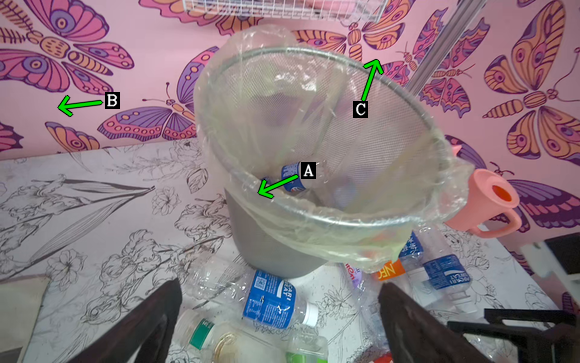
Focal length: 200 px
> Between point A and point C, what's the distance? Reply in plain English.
About 60.9 cm apart.
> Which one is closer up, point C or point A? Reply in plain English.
Point A, it seems.
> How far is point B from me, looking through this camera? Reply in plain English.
About 40.6 cm from the camera.
